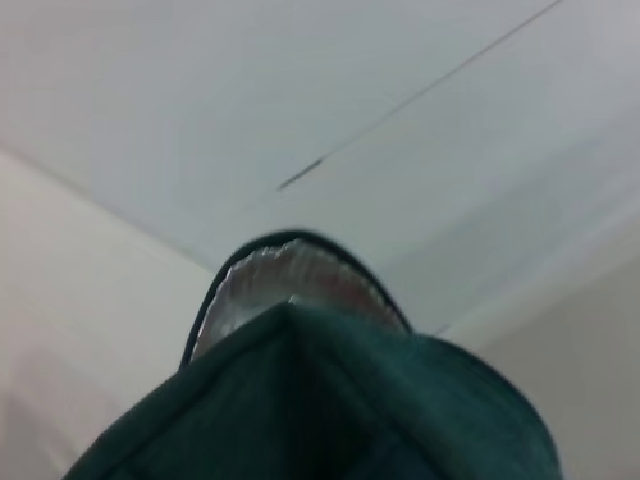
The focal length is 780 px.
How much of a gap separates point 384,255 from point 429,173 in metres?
0.16

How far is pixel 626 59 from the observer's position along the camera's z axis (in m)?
0.75

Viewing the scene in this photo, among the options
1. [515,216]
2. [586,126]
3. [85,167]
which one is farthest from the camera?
[515,216]

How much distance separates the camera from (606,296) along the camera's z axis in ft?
4.92

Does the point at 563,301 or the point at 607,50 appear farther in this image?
the point at 563,301

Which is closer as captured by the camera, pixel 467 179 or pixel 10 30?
pixel 10 30

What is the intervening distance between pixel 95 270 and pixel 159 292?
87 mm

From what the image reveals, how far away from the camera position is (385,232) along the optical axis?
84.6 cm

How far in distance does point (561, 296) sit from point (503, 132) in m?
0.82

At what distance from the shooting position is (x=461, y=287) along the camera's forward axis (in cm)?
114.1

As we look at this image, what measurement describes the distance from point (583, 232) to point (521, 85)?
55.3 cm

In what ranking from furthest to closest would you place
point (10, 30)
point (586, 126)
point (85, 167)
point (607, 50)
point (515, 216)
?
point (515, 216) → point (586, 126) → point (607, 50) → point (85, 167) → point (10, 30)

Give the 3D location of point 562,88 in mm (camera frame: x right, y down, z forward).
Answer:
(227, -142, 738)

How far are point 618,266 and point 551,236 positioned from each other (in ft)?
1.48

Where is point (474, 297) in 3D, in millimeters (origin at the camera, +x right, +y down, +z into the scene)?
(242, 90, 1216)

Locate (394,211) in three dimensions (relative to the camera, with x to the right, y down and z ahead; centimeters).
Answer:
(7.8, -2.9, 81.2)

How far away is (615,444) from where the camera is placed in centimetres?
145.1

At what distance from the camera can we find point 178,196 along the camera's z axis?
23.73 inches

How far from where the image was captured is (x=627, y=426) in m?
1.45

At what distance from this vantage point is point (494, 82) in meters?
0.67

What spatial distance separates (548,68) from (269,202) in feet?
0.89

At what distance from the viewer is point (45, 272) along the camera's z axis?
1.445 feet

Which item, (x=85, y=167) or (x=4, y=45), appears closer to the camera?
(x=4, y=45)
